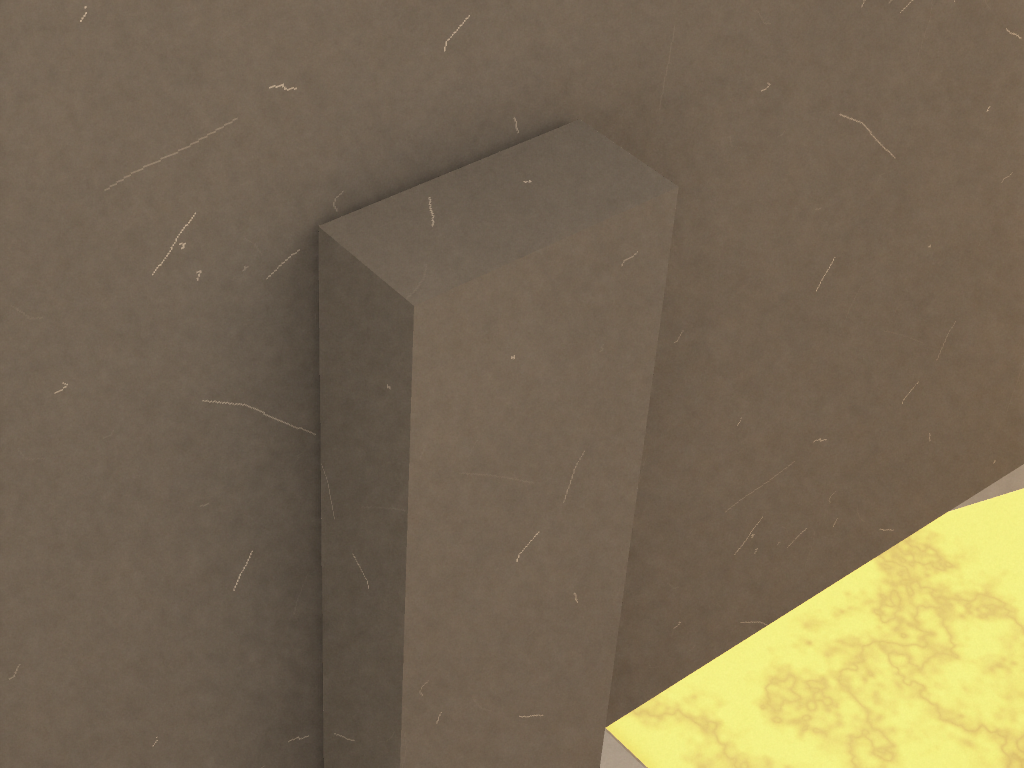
In the depth comparison of the point at 235,41 and the point at 860,153, the closer one is the point at 235,41.
The point at 703,130 is at a depth of 36.2 cm.
Looking through the camera, the point at 619,521 is about 36.6 cm away.
Of the point at 648,259 and the point at 714,666, the camera is closer to the point at 648,259.
The estimated depth of the point at 931,734 from the camera is 59.6 cm.
Taking depth into account, the point at 714,666 and the point at 931,734 are 7.0 cm apart.
As the crow flies, the point at 648,259 to the point at 703,130 is 4.7 cm.
